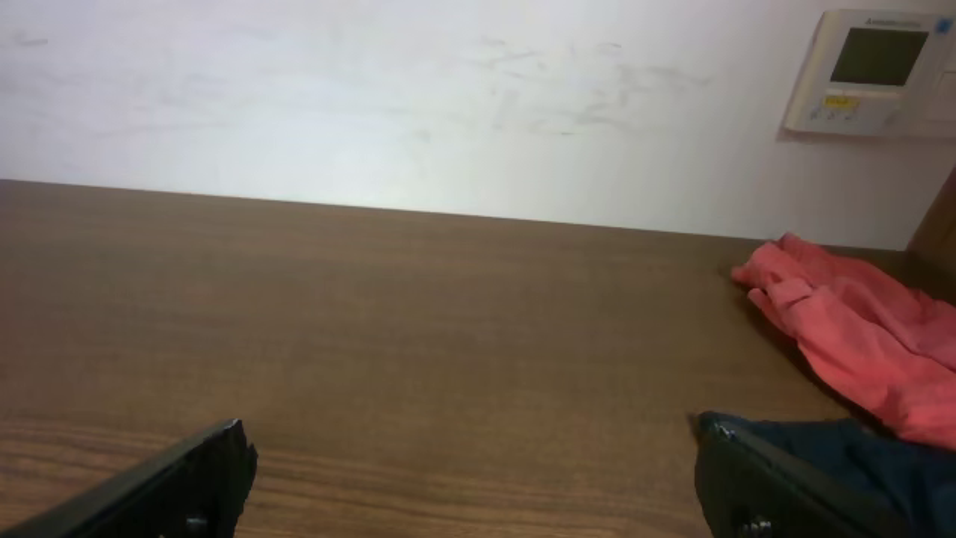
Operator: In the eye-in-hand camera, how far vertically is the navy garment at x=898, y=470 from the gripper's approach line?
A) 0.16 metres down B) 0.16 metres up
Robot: A)
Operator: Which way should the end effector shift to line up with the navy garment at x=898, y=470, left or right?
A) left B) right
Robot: B)
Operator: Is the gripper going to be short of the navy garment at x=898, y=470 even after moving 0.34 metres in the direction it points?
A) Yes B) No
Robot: B)
